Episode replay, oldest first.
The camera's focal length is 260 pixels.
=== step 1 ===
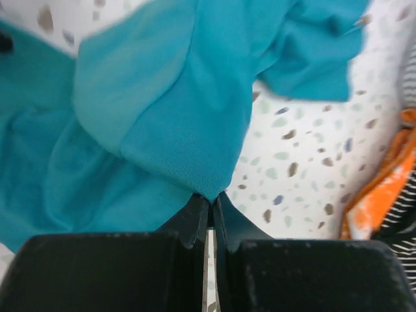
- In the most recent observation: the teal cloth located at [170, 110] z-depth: 183 mm.
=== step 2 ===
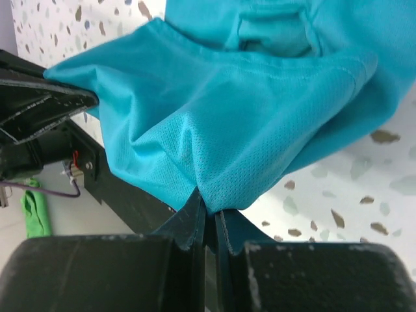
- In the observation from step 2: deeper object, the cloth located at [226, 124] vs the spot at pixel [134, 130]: The spot at pixel [134, 130].
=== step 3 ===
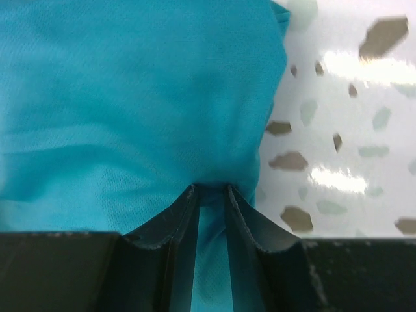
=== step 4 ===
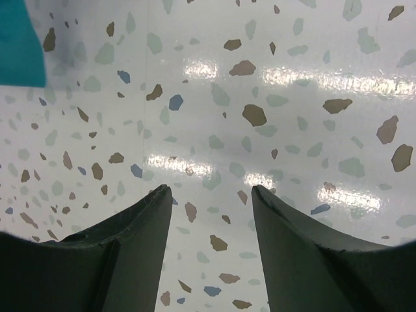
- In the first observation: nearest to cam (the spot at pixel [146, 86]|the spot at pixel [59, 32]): The spot at pixel [146, 86].
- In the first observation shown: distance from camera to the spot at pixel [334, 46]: 300 mm.
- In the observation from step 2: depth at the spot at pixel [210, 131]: 127 mm.
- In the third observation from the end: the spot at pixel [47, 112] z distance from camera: 222 mm.
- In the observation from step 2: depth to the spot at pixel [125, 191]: 433 mm.
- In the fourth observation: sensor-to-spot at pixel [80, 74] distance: 251 mm.
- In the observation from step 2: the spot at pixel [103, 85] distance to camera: 201 mm.
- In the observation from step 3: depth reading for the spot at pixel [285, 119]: 136 mm.
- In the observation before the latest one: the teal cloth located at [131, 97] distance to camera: 145 mm.
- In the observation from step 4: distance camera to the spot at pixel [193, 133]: 229 mm.
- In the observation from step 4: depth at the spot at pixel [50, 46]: 254 mm.
